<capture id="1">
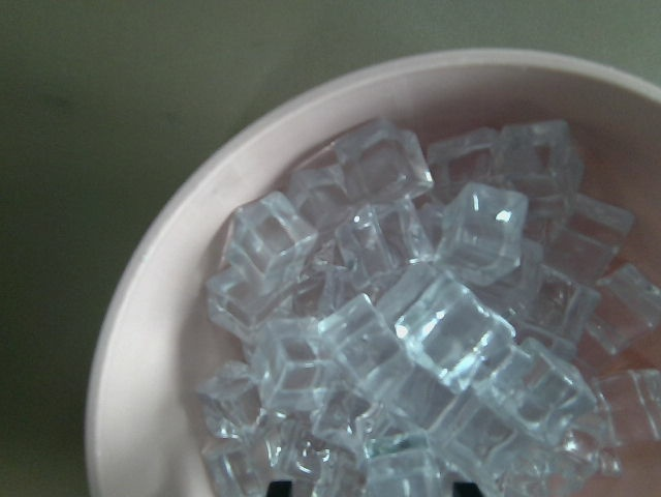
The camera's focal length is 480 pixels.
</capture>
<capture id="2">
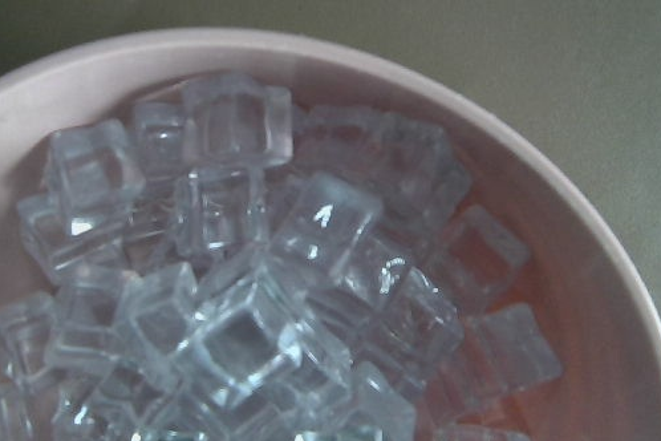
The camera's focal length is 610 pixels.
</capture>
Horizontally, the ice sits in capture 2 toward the left.
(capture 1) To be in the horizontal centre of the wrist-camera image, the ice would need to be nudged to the left.
